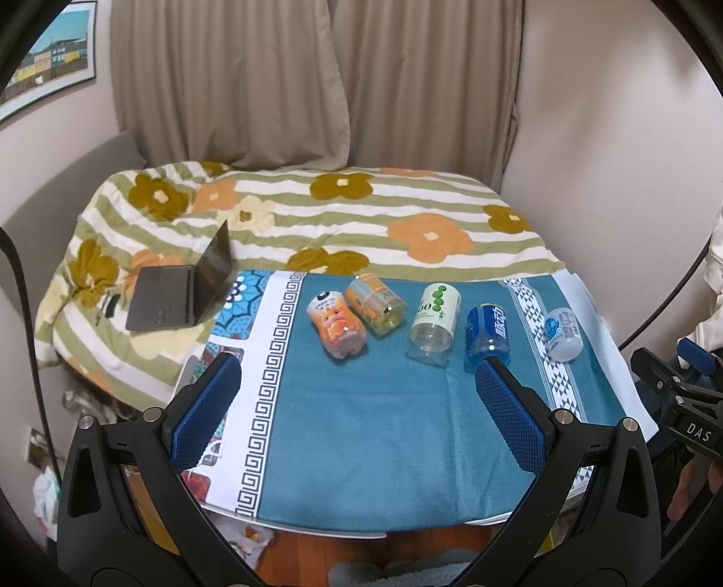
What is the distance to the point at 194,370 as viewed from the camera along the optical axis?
32.7cm

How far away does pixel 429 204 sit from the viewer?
1068 mm

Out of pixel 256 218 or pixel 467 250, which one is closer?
pixel 467 250

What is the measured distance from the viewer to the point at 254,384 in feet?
1.11

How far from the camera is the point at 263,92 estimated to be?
3.561 feet

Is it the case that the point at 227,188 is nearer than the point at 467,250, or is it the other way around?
the point at 467,250

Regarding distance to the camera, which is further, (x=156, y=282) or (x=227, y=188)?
(x=227, y=188)

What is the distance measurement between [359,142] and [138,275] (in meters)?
1.21

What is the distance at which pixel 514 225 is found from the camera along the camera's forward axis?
98.2 cm

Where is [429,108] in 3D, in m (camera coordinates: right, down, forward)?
(0.367, -0.890, 1.247)

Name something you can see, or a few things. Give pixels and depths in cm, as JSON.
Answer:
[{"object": "blue tablecloth", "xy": [361, 429], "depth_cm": 30.3}, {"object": "flowered quilt", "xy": [316, 216], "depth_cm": 98.9}, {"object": "open laptop", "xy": [180, 293], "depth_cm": 69.9}]

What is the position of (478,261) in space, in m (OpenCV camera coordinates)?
(0.377, -0.047, 0.825)

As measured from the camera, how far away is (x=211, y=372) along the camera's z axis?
0.286 feet

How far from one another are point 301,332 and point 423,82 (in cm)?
134.8

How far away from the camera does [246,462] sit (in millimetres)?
257

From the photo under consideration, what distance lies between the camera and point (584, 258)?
830mm

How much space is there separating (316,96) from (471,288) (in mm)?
1149

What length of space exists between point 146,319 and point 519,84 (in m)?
1.88
